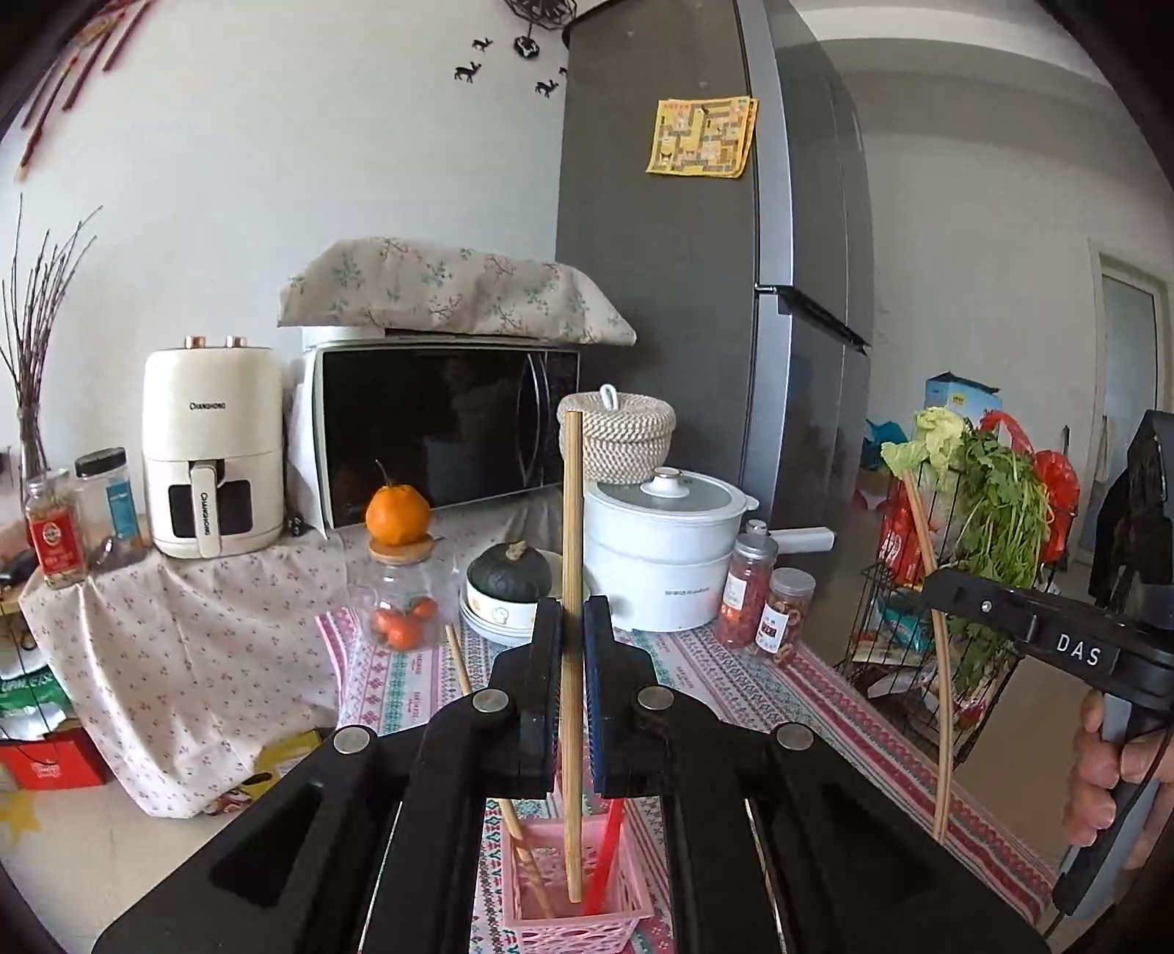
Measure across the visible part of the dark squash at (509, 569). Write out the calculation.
True size ≈ 7.5 cm
Edges: (509, 543), (509, 601)
Apparent size = 601 − 543 = 58 px
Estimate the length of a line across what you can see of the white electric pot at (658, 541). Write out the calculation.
True size ≈ 22.2 cm
Edges: (671, 468), (671, 631)
Apparent size = 631 − 468 = 163 px
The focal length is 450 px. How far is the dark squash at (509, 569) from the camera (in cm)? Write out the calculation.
Depth = focal length × true size / apparent size = 450 × 7.5 / 58 = 58.2 cm
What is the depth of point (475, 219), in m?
0.903
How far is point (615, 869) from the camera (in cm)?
20.9
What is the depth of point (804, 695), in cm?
45.8
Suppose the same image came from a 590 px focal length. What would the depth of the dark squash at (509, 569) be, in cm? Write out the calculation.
Depth = focal length × true size / apparent size = 590 × 7.5 / 58 = 76.3 cm
